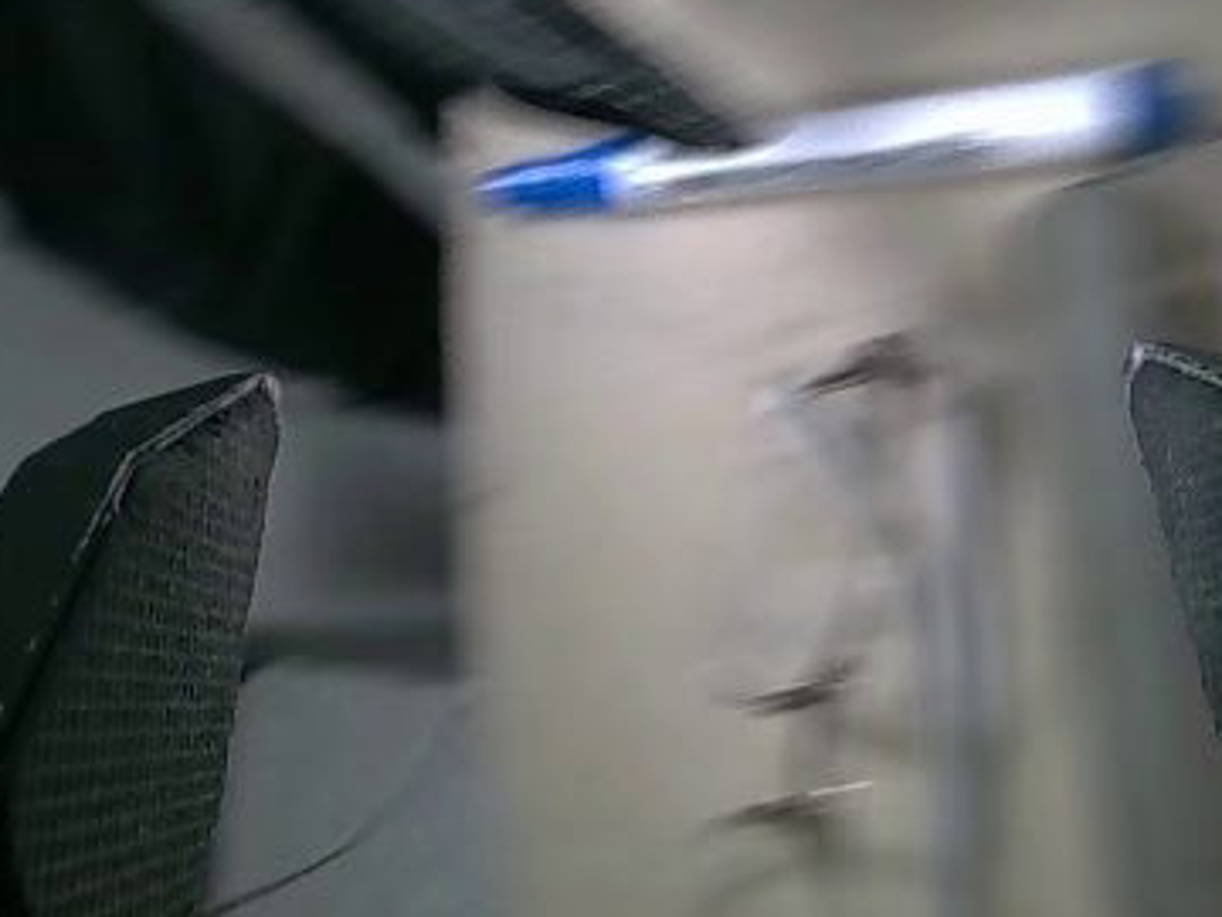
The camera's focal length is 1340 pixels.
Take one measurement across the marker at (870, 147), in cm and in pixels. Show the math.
Actual size ≈ 13.0 cm
Edges: (488, 202), (1194, 101)
Size in the image = √((1194 - 488)² + (202 - 101)²) = 713 px
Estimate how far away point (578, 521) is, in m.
0.23
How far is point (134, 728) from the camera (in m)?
0.07
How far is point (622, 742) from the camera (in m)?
0.21
